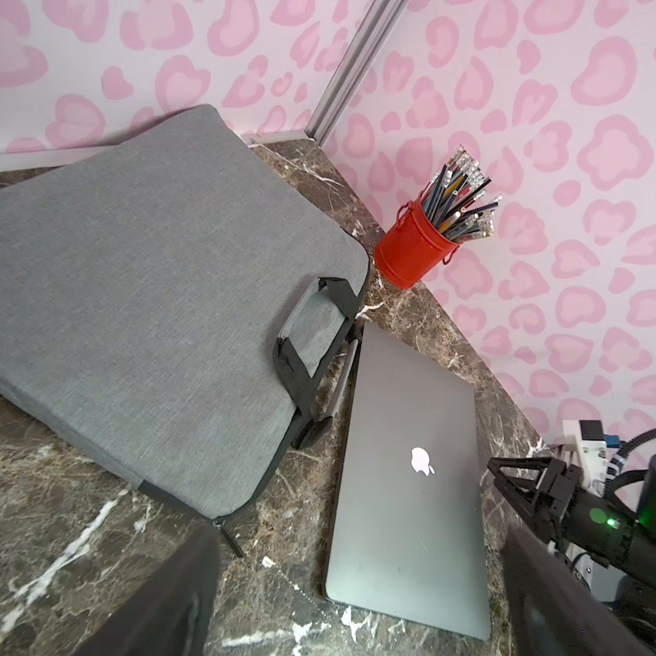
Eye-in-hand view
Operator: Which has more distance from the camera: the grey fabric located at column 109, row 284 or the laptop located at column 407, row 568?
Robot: the laptop
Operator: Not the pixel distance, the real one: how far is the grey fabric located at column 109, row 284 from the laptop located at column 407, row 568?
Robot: ~0.378 meters
